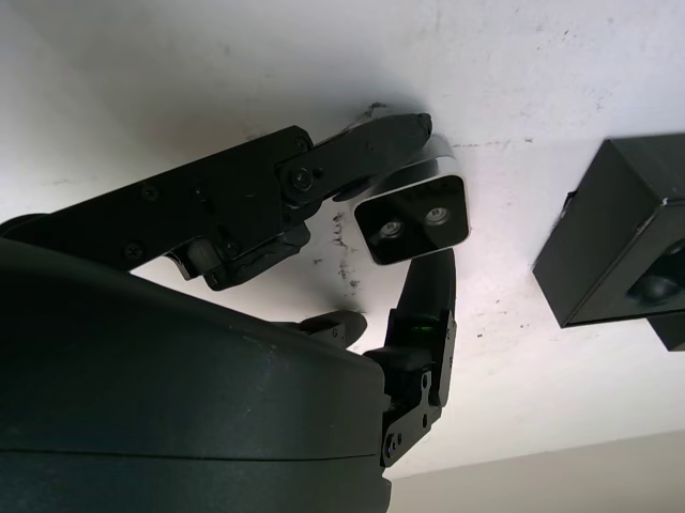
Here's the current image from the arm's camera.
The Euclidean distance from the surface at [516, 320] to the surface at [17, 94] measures 27.0 cm.
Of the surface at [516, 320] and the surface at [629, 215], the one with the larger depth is the surface at [516, 320].
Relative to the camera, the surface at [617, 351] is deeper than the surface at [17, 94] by 22.6 cm.
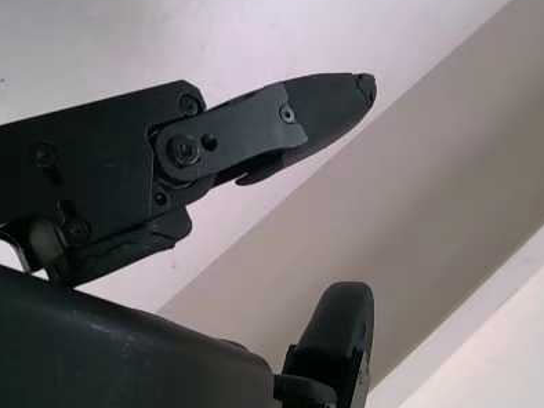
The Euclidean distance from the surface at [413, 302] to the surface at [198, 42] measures 51.2 cm.
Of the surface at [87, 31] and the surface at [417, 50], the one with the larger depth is the surface at [417, 50].
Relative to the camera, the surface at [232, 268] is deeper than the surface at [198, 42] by 32.6 cm.
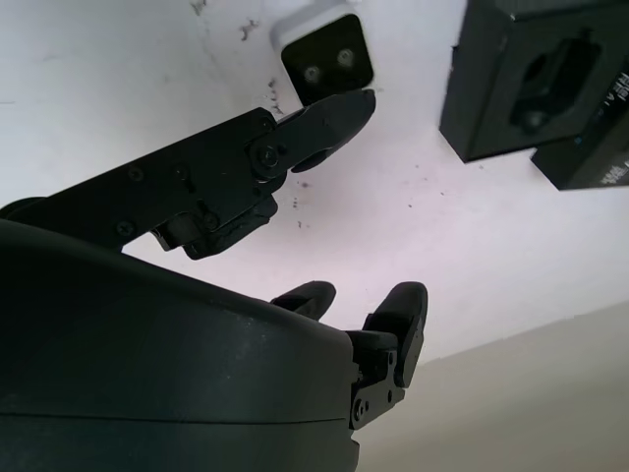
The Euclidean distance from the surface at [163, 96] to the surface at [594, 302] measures 74.0 cm.
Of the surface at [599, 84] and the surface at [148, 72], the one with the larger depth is the surface at [599, 84].
